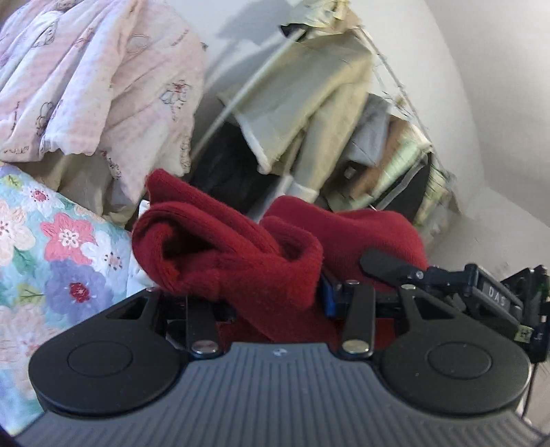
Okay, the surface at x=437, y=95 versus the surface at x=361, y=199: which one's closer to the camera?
surface at x=361, y=199
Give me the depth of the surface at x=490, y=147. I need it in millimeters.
1928
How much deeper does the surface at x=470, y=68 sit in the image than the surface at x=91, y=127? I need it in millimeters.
910
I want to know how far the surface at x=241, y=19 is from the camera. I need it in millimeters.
932
